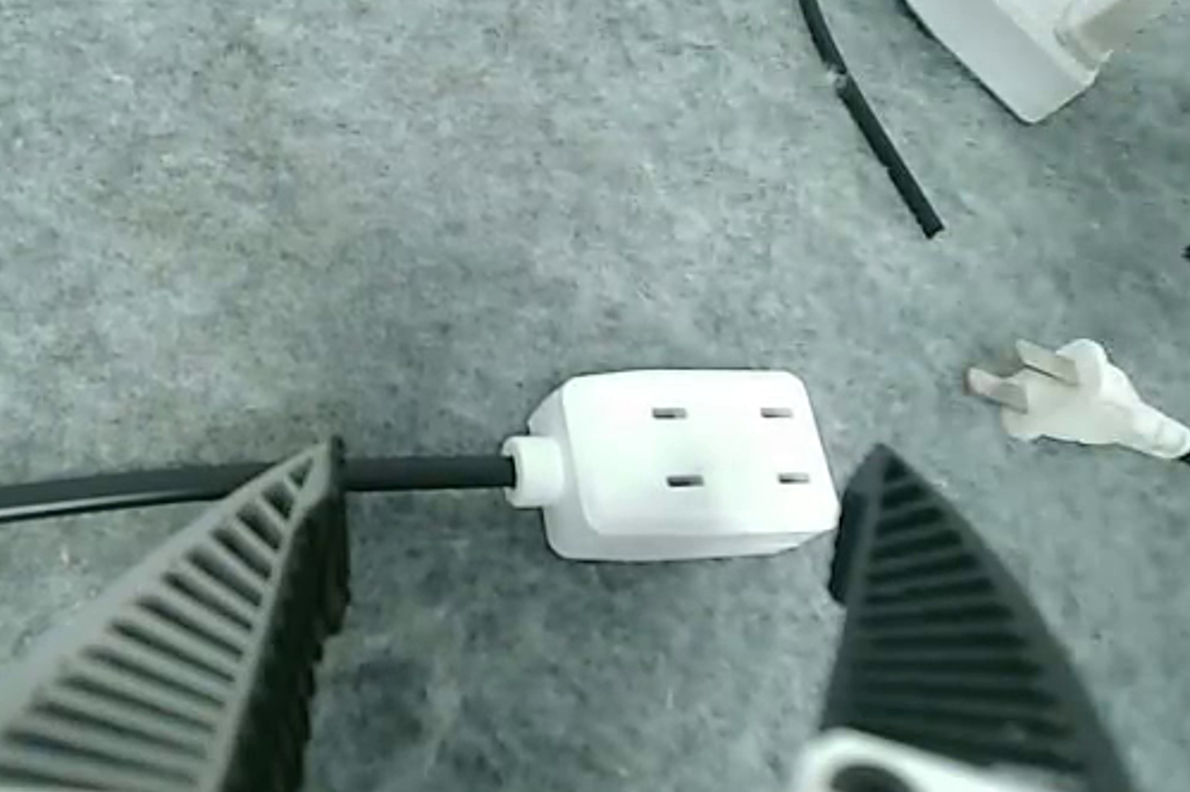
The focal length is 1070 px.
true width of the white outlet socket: 1.2in
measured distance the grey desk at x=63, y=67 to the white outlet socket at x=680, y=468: 5.2in
